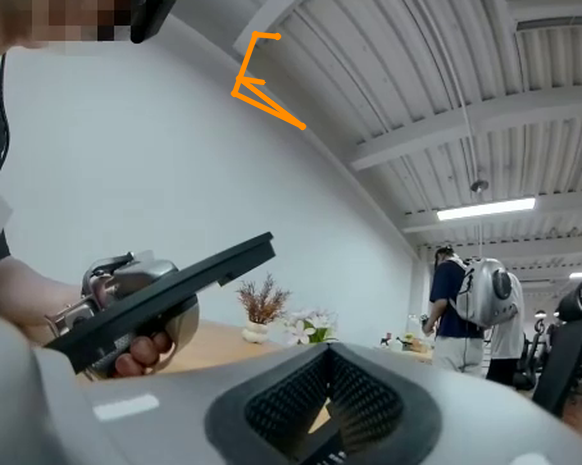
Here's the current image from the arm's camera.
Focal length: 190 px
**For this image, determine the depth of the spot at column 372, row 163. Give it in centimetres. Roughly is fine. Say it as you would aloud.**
Two hundred two centimetres.

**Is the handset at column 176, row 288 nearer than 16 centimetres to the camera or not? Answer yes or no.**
Yes.

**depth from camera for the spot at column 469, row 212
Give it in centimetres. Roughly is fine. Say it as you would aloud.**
One hundred sixty-five centimetres.

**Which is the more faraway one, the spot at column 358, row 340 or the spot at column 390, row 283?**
The spot at column 390, row 283.

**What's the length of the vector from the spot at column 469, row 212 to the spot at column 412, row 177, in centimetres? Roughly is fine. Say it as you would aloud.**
Ninety centimetres.

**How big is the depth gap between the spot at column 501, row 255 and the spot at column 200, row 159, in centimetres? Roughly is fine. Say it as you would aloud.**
One hundred one centimetres.

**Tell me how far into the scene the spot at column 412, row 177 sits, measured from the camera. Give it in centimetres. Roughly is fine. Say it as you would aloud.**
Two hundred twenty-seven centimetres.

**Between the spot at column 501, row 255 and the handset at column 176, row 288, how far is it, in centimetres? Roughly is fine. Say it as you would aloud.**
Four hundred sixty-four centimetres.

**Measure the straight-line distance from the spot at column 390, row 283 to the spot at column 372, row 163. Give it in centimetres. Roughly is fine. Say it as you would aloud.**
One hundred eighty-four centimetres.

